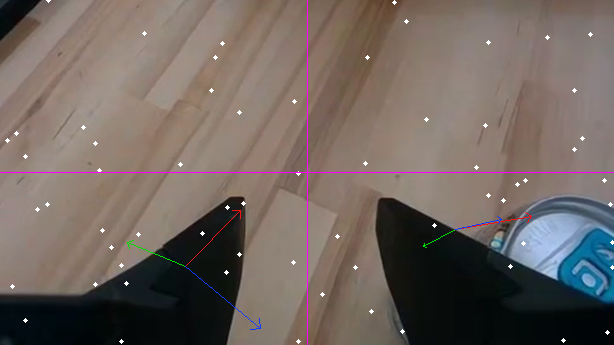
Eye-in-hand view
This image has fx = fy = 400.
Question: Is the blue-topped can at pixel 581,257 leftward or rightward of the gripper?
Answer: right

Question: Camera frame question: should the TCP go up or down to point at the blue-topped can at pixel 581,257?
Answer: down

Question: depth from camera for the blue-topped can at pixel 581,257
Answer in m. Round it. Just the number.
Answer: 0.11

